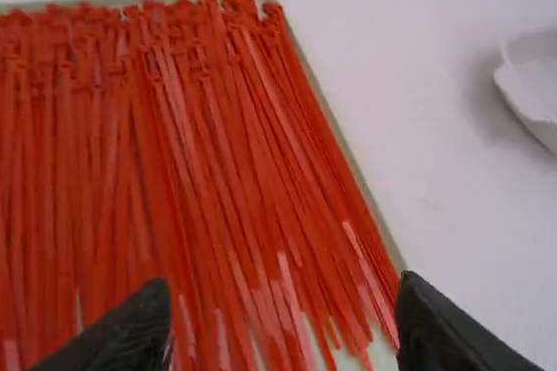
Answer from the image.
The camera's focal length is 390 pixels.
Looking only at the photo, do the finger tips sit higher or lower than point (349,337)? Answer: Higher.
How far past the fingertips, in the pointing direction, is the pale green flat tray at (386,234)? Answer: 5.7 inches.
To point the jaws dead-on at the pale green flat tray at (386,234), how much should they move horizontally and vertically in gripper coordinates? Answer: Right by 2.8 inches, then down by 3.7 inches.
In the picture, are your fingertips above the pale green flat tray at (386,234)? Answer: No.
